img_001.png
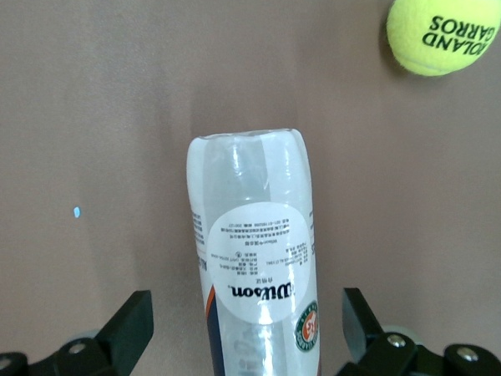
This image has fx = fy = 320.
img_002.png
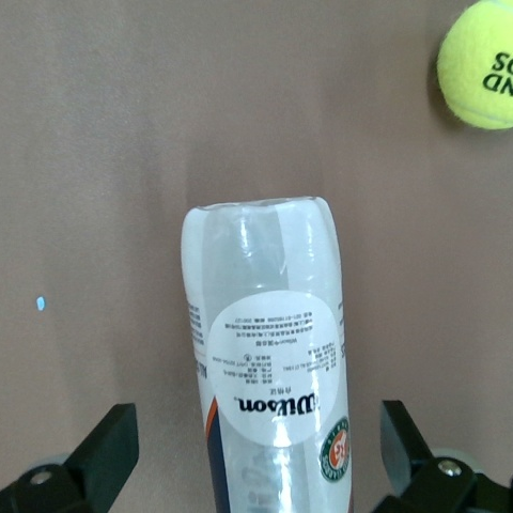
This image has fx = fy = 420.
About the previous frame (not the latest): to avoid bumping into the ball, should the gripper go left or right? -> left
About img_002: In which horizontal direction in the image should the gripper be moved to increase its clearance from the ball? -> left
